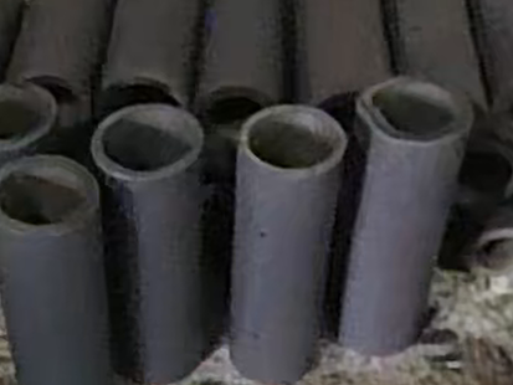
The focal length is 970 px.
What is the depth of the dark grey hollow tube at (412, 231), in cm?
56.4
